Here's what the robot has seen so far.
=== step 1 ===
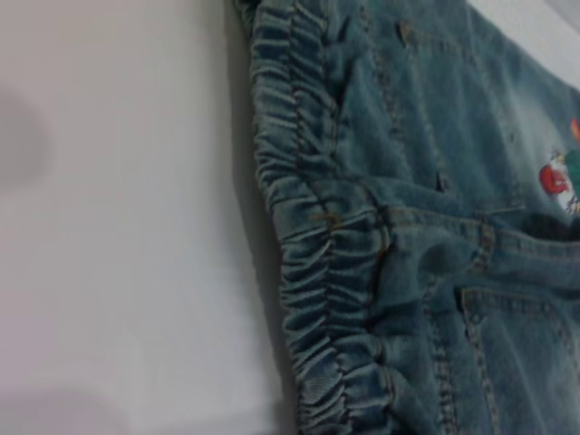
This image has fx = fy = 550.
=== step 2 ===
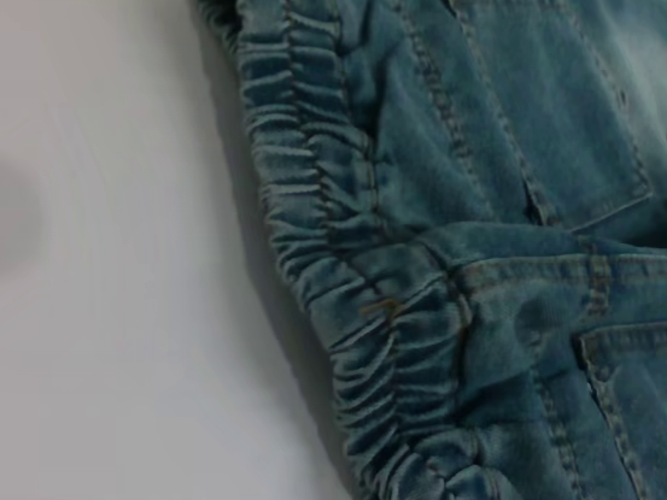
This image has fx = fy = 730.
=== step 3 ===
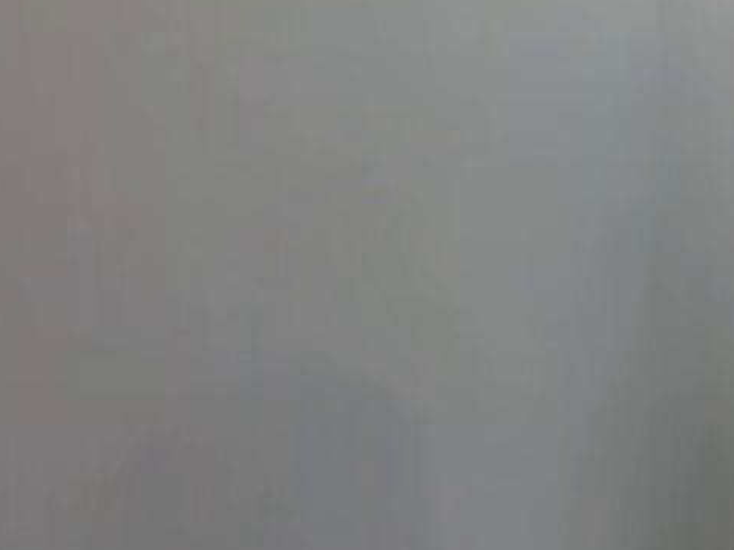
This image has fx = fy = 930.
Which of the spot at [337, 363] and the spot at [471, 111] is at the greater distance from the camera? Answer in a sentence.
Looking at the spot at [337, 363] and the spot at [471, 111], the one further back is the spot at [471, 111].
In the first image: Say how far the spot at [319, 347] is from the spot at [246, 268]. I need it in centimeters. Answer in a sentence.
A straight line from the spot at [319, 347] to the spot at [246, 268] would be 4.7 cm long.
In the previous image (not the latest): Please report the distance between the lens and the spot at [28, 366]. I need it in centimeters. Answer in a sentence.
The z-distance from the camera to the spot at [28, 366] is 20.2 cm.
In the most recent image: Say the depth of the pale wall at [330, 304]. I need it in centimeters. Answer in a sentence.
Seen from the camera, the pale wall at [330, 304] lies at a depth of 46.3 cm.
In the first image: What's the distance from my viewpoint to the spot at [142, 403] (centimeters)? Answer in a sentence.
Relative to the camera, the spot at [142, 403] sits at a depth of 19.9 cm.
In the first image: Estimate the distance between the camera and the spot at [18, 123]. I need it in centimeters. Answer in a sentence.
Relative to the camera, the spot at [18, 123] sits at a depth of 19.5 cm.
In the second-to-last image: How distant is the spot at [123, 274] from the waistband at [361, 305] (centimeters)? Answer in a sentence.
The distance separating the waistband at [361, 305] and the spot at [123, 274] is roughly 7.8 cm.
